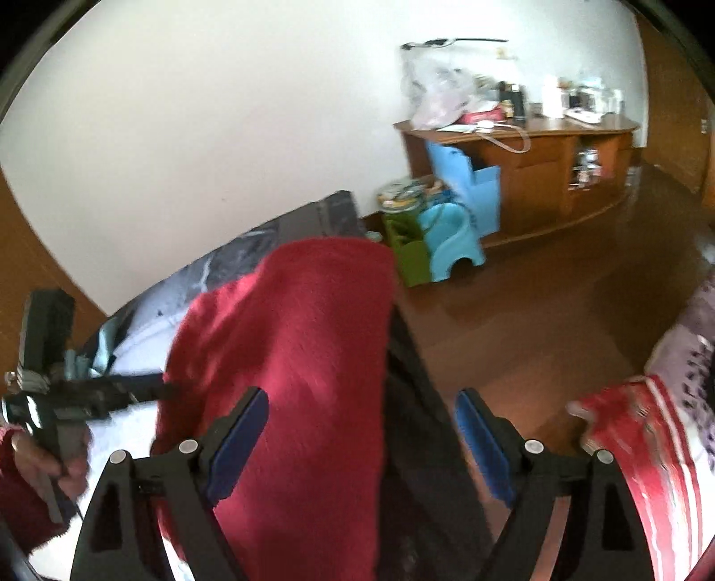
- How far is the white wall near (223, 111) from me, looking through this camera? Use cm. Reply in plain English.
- The distance between the lens and the white wall near (223, 111) is 84.7 centimeters.
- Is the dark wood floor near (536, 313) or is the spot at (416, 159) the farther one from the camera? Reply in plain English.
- Comparing the spot at (416, 159) and the dark wood floor near (536, 313), the more distant object is the spot at (416, 159).
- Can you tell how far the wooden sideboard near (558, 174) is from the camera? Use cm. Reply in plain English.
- The camera is separated from the wooden sideboard near (558, 174) by 88.6 centimeters.
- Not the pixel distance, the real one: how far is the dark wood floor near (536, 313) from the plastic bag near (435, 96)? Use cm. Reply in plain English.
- Measured point to point, the dark wood floor near (536, 313) and the plastic bag near (435, 96) are 90.2 centimeters apart.
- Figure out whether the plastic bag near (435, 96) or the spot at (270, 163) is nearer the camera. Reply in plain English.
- Depth-wise, of the spot at (270, 163) and the plastic bag near (435, 96), the nearer is the plastic bag near (435, 96).
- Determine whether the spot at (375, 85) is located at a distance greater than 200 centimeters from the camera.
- No
